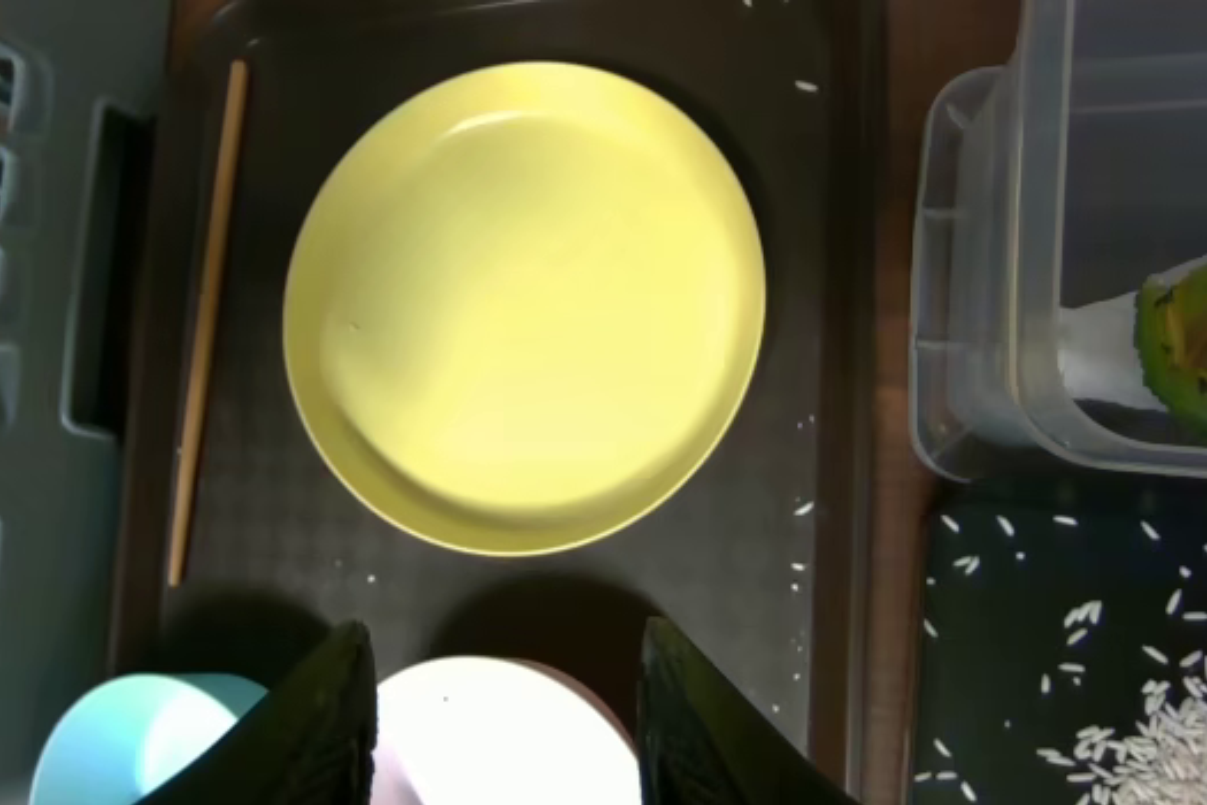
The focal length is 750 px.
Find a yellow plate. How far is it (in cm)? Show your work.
Location: (527, 297)
Opposite edges: (347, 485), (702, 131)
Span in pixels = √((702 − 347)² + (485 − 131)²) = 501 px
Actual span ≈ 18.7 cm
Depth = focal length × actual span ÷ span in pixels = 750 × 18.7 ÷ 501 = 28.0 cm
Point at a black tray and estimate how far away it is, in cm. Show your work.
Location: (290, 543)
Opposite edges: (133, 347), (868, 391)
Span in pixels = √((868 − 133)² + (391 − 347)²) = 736 px
Actual span ≈ 31.0 cm
Depth = focal length × actual span ÷ span in pixels = 750 × 31.0 ÷ 736 = 31.6 cm
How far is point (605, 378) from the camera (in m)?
0.281
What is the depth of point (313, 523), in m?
0.314
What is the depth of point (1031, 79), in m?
0.161
